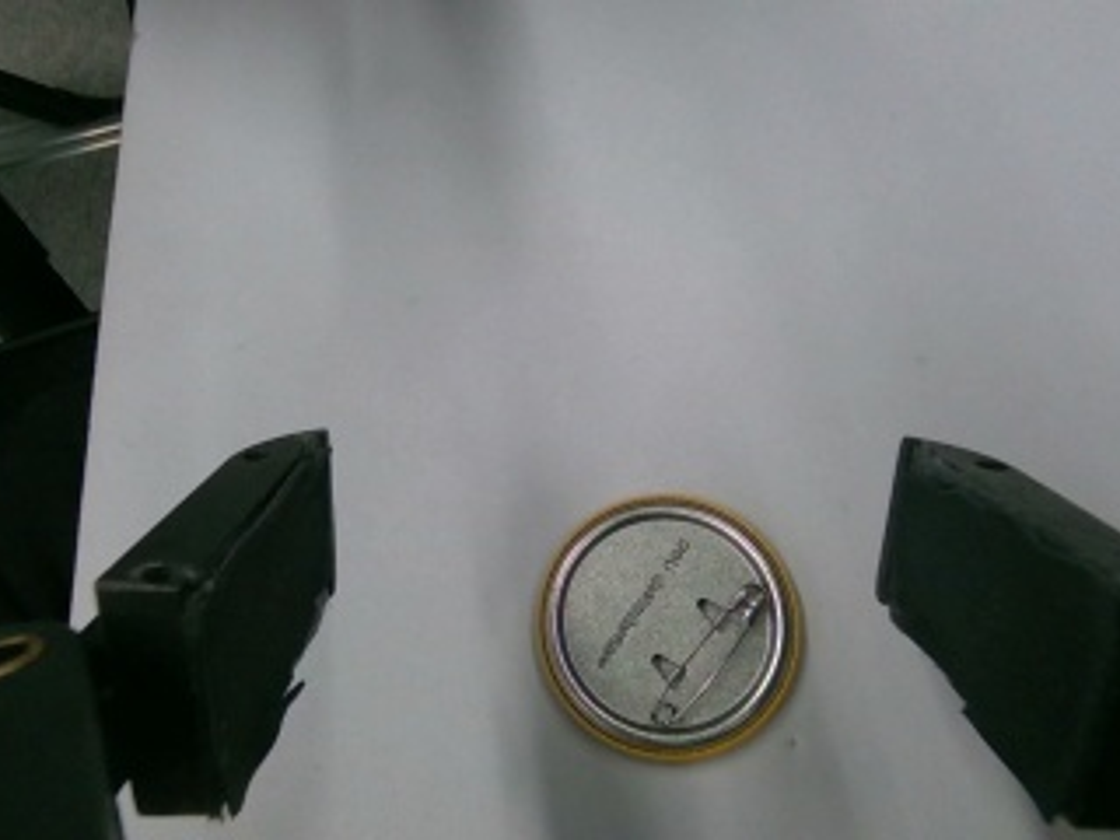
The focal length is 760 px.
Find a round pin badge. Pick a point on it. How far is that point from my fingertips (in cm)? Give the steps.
Where the fingertips would meet: pixel (591, 464), depth ~ 11.2 cm
Round pin badge: pixel (670, 624), depth ~ 13.1 cm
Forward = object depth - fingertip depth = 13.1 - 11.2 = 1.9 cm
Right of the fingertips ~ 1.5 cm
Down from the fingertips ~ 2.9 cm
Total distance = sqrt(forward**2 + right**2 + down**2) = sqrt(1.9**2 + 1.5**2 + 2.9**2) = 3.8 cm
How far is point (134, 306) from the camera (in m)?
0.18
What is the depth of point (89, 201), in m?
1.14
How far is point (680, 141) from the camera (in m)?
0.17
